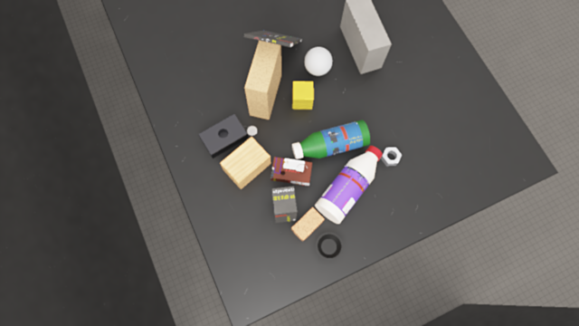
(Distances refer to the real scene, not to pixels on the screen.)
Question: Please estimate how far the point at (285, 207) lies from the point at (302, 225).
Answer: 8 cm

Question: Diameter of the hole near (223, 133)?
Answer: 2 cm

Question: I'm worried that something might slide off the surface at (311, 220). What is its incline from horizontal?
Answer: 0°

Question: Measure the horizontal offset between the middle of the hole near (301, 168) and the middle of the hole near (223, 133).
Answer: 17 cm

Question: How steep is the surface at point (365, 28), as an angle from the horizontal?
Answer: 1°

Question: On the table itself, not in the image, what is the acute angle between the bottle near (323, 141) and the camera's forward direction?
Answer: 71°

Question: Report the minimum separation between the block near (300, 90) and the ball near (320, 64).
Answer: 3 cm

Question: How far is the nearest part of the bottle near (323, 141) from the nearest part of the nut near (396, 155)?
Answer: 3 cm

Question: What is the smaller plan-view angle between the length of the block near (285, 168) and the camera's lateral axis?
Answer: 9°

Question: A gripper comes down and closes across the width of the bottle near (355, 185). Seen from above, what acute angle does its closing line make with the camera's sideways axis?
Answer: 36°

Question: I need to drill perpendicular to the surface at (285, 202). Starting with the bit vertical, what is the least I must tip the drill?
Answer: 0°

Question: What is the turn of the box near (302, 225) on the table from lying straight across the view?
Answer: 44°

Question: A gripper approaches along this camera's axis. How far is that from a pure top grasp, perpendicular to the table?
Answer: 17°

